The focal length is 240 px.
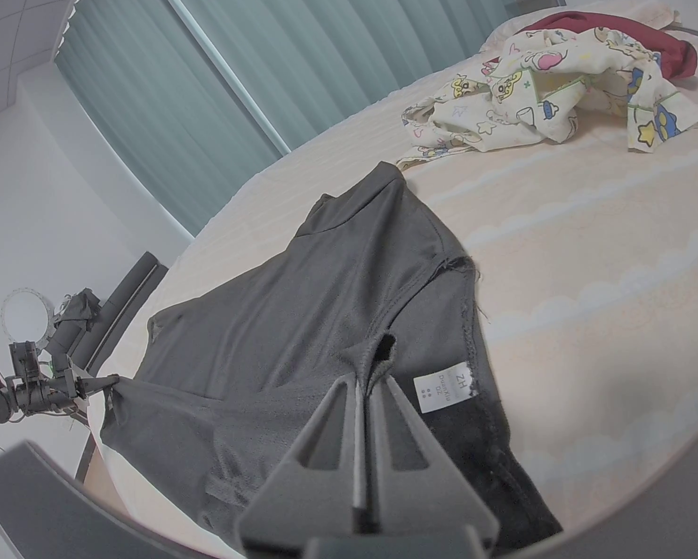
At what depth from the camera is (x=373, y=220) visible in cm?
24.1

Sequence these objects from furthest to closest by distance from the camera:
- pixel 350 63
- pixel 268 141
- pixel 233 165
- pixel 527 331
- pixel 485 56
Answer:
pixel 233 165 → pixel 268 141 → pixel 350 63 → pixel 485 56 → pixel 527 331

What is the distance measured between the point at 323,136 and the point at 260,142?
2.667ft

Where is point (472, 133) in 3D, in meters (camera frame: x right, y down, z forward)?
(0.147, -0.170, 0.238)

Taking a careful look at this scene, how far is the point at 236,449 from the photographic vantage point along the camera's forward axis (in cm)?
15.3

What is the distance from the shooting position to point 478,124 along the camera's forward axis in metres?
0.223

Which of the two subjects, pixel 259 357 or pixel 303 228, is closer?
pixel 259 357

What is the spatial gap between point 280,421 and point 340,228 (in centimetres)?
20.5

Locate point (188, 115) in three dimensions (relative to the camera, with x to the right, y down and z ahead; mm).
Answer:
(-1213, -1170, 1366)

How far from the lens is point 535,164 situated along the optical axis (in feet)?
0.592

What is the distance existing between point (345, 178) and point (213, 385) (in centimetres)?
38.5

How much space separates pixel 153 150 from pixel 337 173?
7.148 ft

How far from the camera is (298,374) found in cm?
18.7

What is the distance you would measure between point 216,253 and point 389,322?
1.930 feet

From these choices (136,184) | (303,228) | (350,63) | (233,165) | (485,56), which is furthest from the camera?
(136,184)

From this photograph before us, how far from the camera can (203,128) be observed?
144.9 centimetres

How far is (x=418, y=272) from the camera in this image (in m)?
0.184

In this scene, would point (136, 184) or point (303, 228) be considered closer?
point (303, 228)

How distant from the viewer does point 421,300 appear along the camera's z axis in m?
0.170

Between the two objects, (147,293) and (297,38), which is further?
(147,293)

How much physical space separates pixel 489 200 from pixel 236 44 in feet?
5.792

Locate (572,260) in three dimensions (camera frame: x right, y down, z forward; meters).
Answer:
(0.141, -0.008, 0.120)

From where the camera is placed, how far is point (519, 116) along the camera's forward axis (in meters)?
0.191
